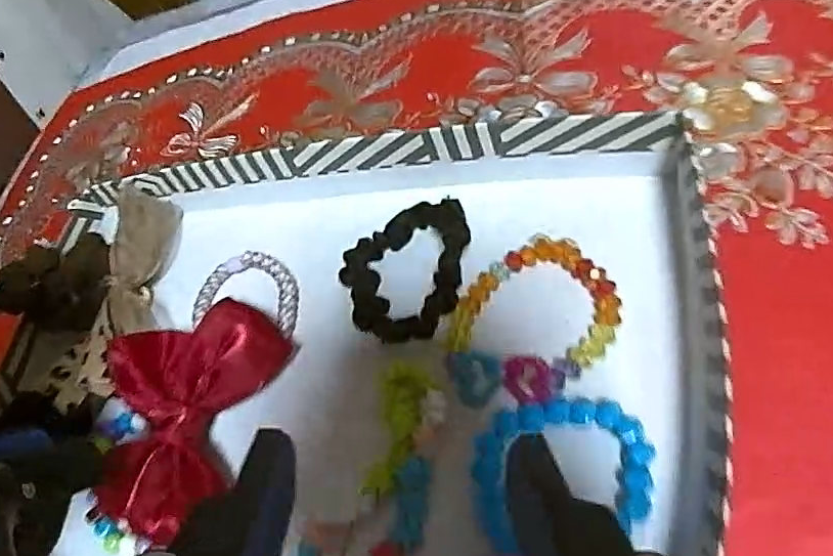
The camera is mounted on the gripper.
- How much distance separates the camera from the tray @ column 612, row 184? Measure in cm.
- Depth: 25.9 centimetres.
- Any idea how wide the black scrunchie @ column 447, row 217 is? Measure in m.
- I'd put it at 0.051 metres.
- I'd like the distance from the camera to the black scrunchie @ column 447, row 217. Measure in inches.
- It's about 10.4 inches away.
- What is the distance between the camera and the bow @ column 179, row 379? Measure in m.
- The camera is 0.253 metres from the bow @ column 179, row 379.
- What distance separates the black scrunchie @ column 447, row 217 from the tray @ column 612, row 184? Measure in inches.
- Roughly 2.9 inches.
